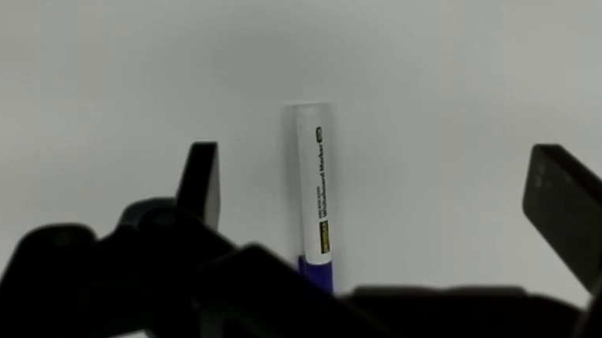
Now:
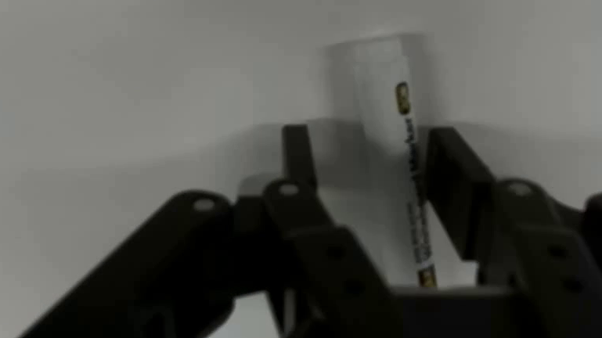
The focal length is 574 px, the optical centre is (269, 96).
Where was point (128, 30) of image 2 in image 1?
[175, 94]
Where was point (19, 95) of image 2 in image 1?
[114, 126]
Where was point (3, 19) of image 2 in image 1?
[110, 85]
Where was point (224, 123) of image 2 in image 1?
[221, 144]
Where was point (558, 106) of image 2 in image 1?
[390, 141]
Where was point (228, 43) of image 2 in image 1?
[226, 103]
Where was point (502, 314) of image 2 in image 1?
on the gripper
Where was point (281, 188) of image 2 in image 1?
on the gripper
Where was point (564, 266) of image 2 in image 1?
on the gripper
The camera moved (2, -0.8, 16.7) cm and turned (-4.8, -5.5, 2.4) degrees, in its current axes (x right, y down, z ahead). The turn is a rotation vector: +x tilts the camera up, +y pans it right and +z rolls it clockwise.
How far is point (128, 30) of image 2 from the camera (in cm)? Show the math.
In image 1: (175, 94)
Lens distortion: small
With the camera's turn undone = (175, 94) rotated by (4.8, 5.5, -2.4) degrees = (230, 49)
Parallax in x = 230 − 128 = 102 px
Pixels from centre = 230 − 269 = -39 px
Depth = (focal length × move right − pixels from centre × move ahead) ÷ parallax = (574 × 2 − (-39) × 16.7) ÷ 102 = (1148 − (-651.3)) ÷ 102 = 1799.3 ÷ 102 = 17.6 cm
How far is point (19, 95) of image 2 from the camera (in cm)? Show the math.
In image 1: (114, 126)
Lens distortion: small
With the camera's turn undone = (114, 126) rotated by (4.8, 5.5, -2.4) degrees = (172, 83)
Parallax in x = 172 − 19 = 153 px
Pixels from centre = 172 − 269 = -97 px
Depth = (focal length × move right − pixels from centre × move ahead) ÷ parallax = (574 × 2 − (-97) × 16.7) ÷ 153 = (1148 − (-1619.9)) ÷ 153 = 2767.9 ÷ 153 = 18.1 cm
